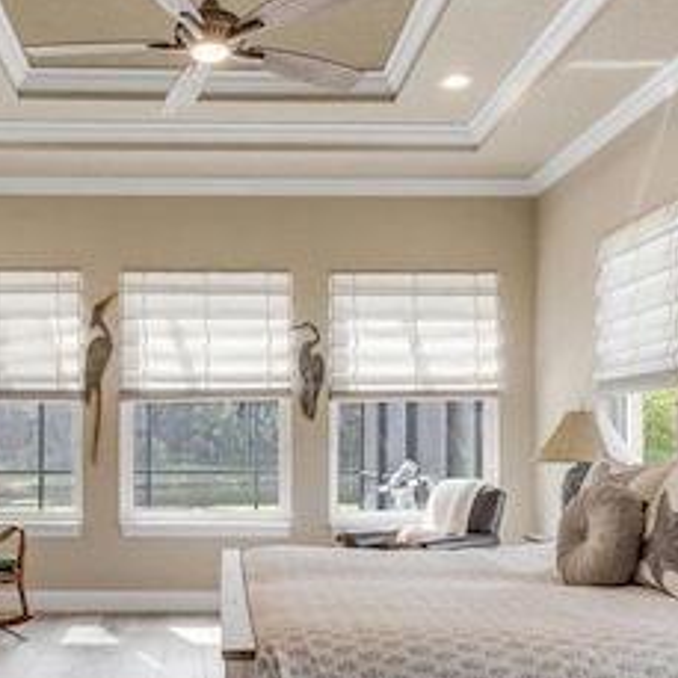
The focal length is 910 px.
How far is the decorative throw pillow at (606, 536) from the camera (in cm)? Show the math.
Endpoints: (600, 486), (600, 587)
Actual size ≈ 32.2 cm
Size in pixels = 587 - 486 = 101 px
Distance = focal length × actual size / size in pixels = 910 × 32.2 / 101 = 290.1 cm
